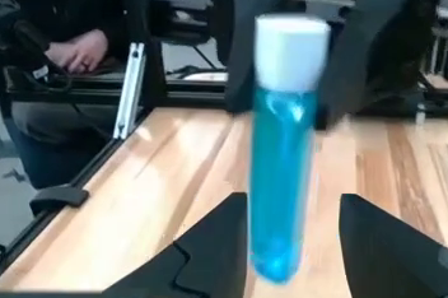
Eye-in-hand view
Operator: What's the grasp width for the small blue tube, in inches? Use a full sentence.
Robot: Side to side, the width of the small blue tube is about 0.8 inches.
